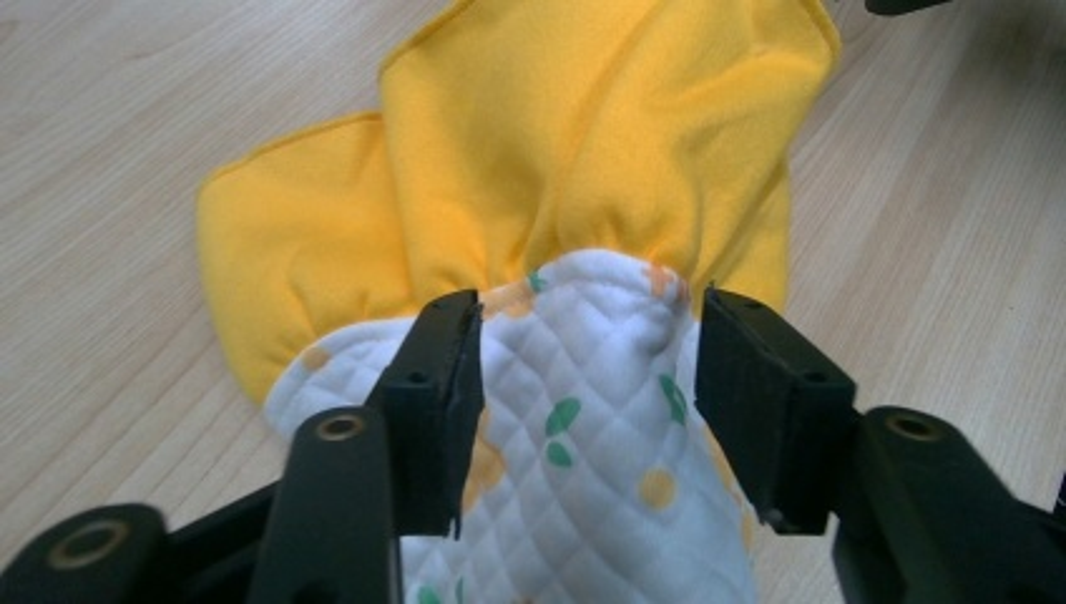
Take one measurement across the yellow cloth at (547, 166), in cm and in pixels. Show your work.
True size ~ 18.5 cm
Edges: (200, 231), (801, 120)
Size in pixels = sqrt((801 - 200)**2 + (231 - 120)**2) = 611 px
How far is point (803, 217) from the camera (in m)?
0.204
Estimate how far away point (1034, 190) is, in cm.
21.4
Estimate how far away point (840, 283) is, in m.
0.195
